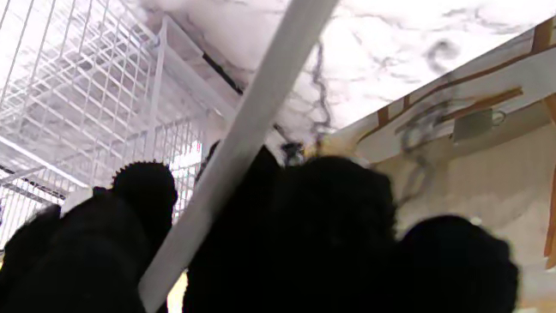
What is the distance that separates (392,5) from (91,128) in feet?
1.048

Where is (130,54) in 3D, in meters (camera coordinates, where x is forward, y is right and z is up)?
(0.397, -0.126, 0.086)

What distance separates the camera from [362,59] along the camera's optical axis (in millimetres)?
427

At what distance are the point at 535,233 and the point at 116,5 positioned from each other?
1.661 ft

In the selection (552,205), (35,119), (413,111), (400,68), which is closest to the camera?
(400,68)

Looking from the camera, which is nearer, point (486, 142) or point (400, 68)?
point (400, 68)

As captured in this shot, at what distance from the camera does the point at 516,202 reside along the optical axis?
61.1cm

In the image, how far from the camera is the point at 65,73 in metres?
0.422

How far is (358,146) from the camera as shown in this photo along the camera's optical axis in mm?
932

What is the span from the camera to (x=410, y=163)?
801 millimetres

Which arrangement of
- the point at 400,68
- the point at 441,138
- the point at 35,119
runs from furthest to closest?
the point at 441,138 > the point at 35,119 > the point at 400,68

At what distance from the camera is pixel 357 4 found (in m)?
0.374

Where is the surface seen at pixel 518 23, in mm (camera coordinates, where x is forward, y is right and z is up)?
(398, 179, 98)

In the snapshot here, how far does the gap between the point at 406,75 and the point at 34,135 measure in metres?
0.395

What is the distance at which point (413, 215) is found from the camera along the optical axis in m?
0.719

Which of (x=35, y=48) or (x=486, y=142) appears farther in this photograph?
(x=486, y=142)

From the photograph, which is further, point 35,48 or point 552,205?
point 552,205

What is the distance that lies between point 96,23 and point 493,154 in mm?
549

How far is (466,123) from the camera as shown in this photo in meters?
0.768

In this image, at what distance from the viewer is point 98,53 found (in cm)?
40.3

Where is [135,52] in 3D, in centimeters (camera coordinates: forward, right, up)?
(39.0, -12.0, 8.6)

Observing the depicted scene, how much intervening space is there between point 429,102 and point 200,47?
55.0cm

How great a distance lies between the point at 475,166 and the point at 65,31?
0.560 metres
